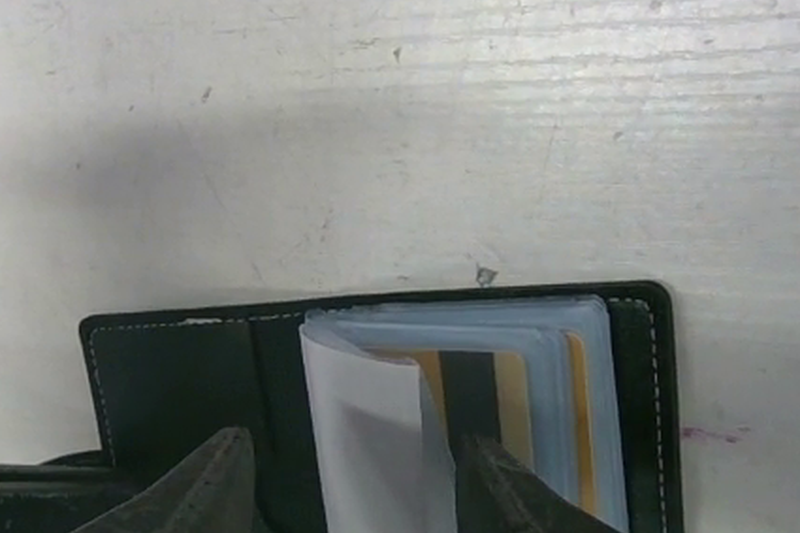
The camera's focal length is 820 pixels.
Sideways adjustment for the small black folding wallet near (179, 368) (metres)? Left by 0.047 m.
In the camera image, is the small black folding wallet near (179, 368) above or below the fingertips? Above.
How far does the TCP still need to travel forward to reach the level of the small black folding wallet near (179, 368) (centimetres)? 5.3 cm.
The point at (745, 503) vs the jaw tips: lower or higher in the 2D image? Lower.
